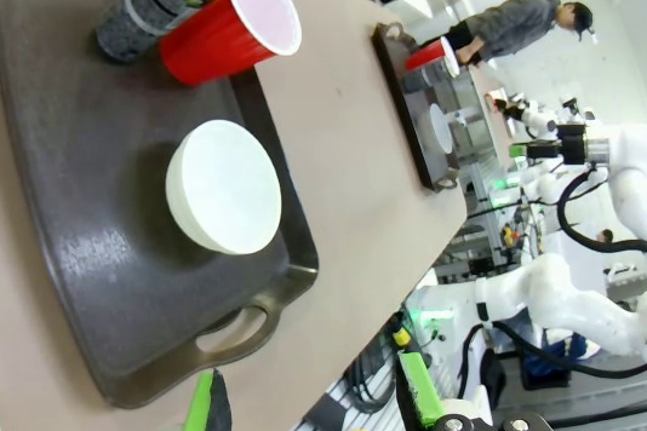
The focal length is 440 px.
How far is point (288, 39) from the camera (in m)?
0.373
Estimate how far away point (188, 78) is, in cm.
40.7
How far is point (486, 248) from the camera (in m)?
3.058
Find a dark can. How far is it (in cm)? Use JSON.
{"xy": [153, 5], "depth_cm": 28.2}
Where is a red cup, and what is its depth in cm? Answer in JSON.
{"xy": [222, 28], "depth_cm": 34.1}
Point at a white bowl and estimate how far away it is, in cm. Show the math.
Location: (222, 184)
Endpoints: (223, 120), (223, 253)
Apparent span = 253 - 120 = 133 px
Physical span ≈ 11.2 cm
Distance from the camera = focal length · physical span / apparent span = 440 · 11.2 / 133 = 37.1 cm
